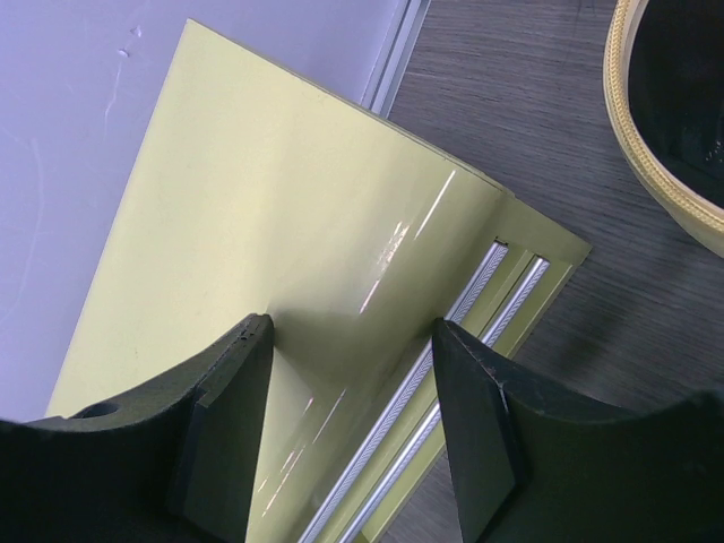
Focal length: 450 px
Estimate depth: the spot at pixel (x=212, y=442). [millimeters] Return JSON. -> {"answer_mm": 86}
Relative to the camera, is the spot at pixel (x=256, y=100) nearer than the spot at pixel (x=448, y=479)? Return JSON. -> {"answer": true}
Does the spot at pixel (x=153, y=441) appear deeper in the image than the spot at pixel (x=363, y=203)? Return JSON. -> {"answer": false}
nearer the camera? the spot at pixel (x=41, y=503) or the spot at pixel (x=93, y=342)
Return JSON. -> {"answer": "spot at pixel (x=41, y=503)"}
